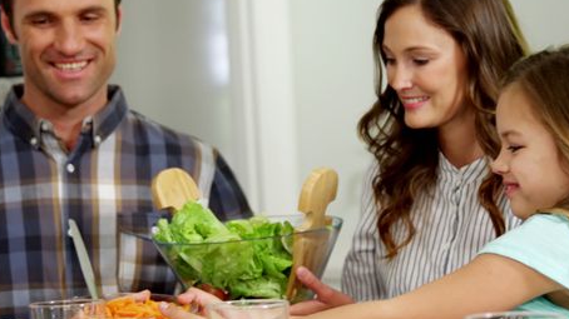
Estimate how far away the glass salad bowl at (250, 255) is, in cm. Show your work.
Endpoints: (152, 241), (332, 251)
Physical size ≈ 23.8 cm
Size in pixels = √((332 − 152)² + (251 − 241)²) = 180 px
Focal length ≈ 1250 px
Depth = focal length × physical size / size in pixels = 1250 × 23.8 / 180 = 165.3 cm
